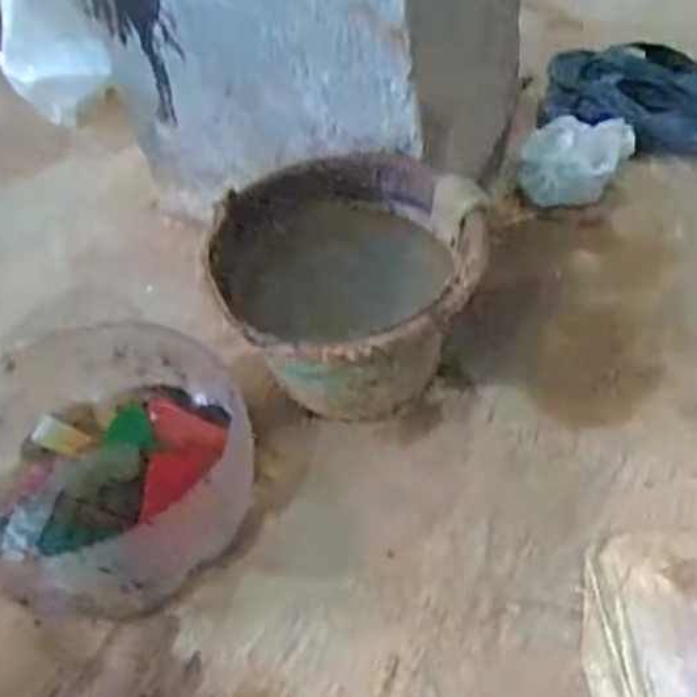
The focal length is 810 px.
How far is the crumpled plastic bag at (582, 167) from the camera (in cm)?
95.1
